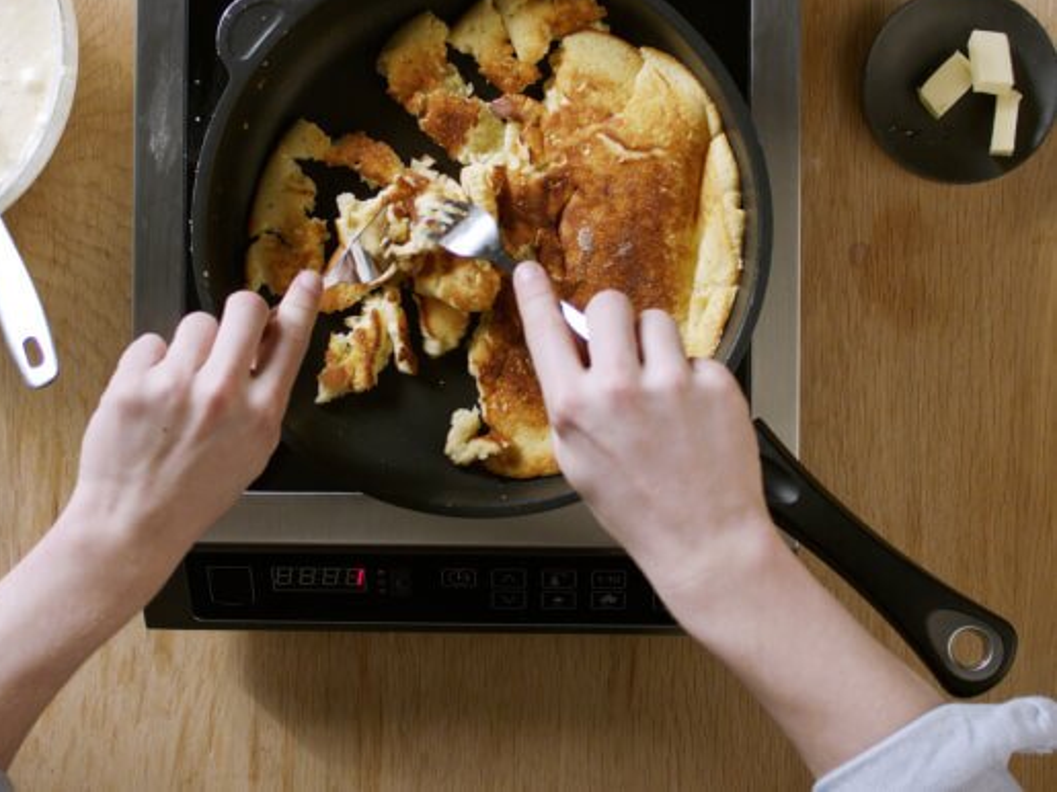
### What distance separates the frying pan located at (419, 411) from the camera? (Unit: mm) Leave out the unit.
677

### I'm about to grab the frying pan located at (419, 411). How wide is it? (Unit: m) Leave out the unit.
0.271

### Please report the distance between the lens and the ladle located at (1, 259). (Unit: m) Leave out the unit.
0.643

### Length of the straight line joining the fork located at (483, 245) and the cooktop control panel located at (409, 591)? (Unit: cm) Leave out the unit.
17.4

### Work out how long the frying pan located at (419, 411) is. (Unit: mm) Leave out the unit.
477

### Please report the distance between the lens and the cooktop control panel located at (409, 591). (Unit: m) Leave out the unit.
0.674

